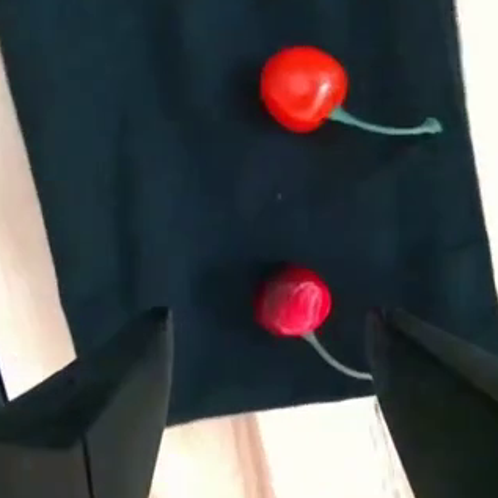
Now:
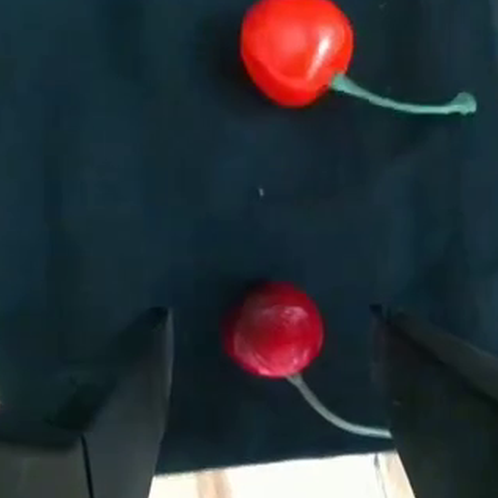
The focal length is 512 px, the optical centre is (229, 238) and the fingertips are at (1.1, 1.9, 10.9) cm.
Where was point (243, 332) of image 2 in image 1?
[269, 301]
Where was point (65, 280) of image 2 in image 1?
[130, 265]
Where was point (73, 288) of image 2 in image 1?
[136, 271]
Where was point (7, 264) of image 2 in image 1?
[84, 255]
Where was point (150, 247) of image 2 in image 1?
[195, 239]
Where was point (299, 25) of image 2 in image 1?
[305, 75]
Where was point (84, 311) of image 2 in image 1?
[145, 290]
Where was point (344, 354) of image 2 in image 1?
[347, 319]
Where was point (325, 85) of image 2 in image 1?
[325, 117]
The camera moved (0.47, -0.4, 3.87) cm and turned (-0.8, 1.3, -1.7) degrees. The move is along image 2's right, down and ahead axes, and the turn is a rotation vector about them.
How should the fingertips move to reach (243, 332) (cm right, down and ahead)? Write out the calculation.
Match in image 1: (269, 301)
Lens distortion: small
Without the rotation = (269, 301) rotated by (0.8, -1.3, 1.7) degrees = (256, 295)
Disparity in y = 295 - 332 = -37 px
Pixels from centre = 295 - 238 = 57 px
Depth = (focal length * move down - pixels from centre * move ahead) / disparity = (512 * (-0.4) - 57 * 3.87) / (-37) = (-204.8 - 220.59) / (-37) = -425.39 / (-37) = 11.5 cm
Right of the camera = (x - centre x) * depth / focal length = (243 - 229) * 11.5 / 512 = 0.3 cm
Down from the camera = (y - centre y) * depth / focal length = (332 - 238) * 11.5 / 512 = 2.1 cm
From the fingertips = (right, down, depth) - fingertips = (0.3, 2.1, 11.5) - (1.1, 1.9, 10.9) = (-0.8, 0.2, 0.6) cm
Between the fingers? yes
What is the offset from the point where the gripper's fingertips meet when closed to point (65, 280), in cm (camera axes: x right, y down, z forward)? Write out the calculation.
Match in image 1: (130, 265)
Lens distortion: small
Without the rotation = (130, 265) rotated by (0.8, -1.3, 1.7) degrees = (117, 255)
Disparity in x = 117 - 65 = 52 px
Pixels from centre = 117 - 229 = -112 px
Depth = (focal length * move right - pixels from centre * move ahead) / disparity = (512 * 0.47 - (-112) * 3.87) / 52 = (240.64 - (-433.44)) / 52 = 674.08 / 52 = 13.0 cm
Right of the camera = (x - centre x) * depth / focal length = (65 - 229) * 13.0 / 512 = -4.2 cm
Down from the camera = (y - centre y) * depth / focal length = (280 - 238) * 13.0 / 512 = 1.1 cm
From the fingertips = (right, down, depth) - fingertips = (-4.2, 1.1, 13.0) - (1.1, 1.9, 10.9) = (-5.3, -0.8, 2.1) cm
Between the fingers? no
